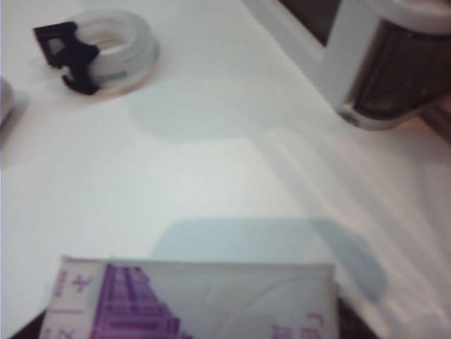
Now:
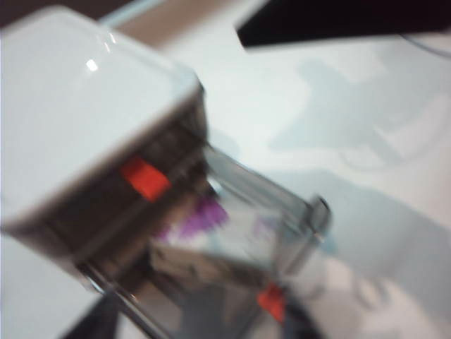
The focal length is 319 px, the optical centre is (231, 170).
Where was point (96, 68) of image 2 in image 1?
out of view
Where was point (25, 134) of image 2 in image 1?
out of view
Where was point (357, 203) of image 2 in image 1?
out of view
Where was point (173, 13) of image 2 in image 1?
out of view
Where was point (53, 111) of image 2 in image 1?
out of view
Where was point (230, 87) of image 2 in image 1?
out of view
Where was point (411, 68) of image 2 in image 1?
out of view
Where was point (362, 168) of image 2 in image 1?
out of view
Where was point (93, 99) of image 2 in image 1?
out of view
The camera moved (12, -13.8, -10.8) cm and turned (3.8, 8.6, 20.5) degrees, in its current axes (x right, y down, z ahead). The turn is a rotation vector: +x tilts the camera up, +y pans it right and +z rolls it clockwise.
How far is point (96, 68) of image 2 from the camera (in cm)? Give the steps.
In image 1: out of view, so can't triangulate
Estimated depth ≈ 20.1 cm
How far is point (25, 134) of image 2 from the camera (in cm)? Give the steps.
In image 1: out of view, so can't triangulate
Estimated depth ≈ 17.0 cm
